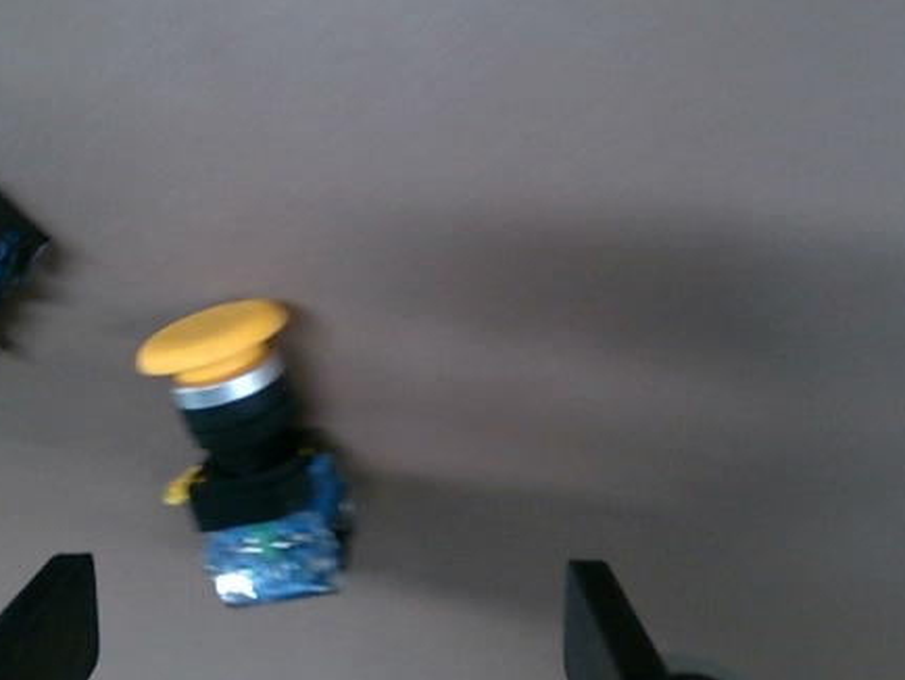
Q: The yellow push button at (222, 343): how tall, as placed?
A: 3 cm.
